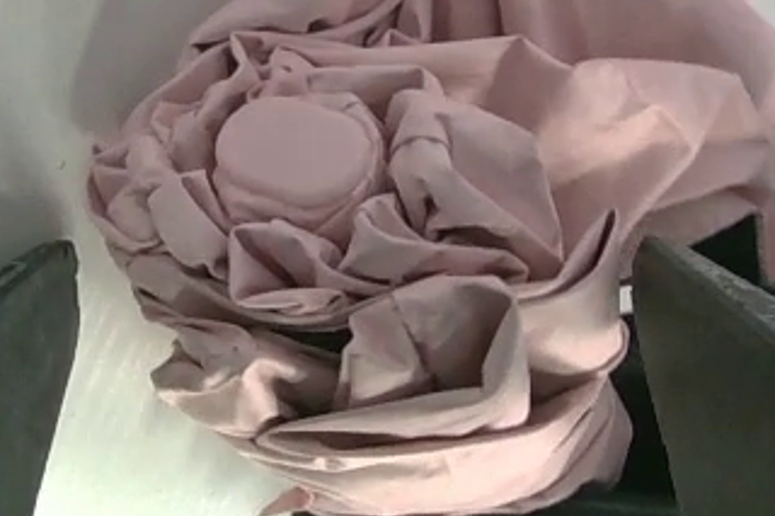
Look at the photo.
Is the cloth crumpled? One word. Yes
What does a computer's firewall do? A firewall monitors network traffic and blocks connections that break its rules.
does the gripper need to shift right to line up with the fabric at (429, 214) yes
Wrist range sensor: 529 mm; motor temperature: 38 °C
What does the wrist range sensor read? The wrist range sensor reads 529 mm.
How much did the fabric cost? I can't tell the fabric's price from the photo.
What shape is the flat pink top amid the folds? Round, slightly oval
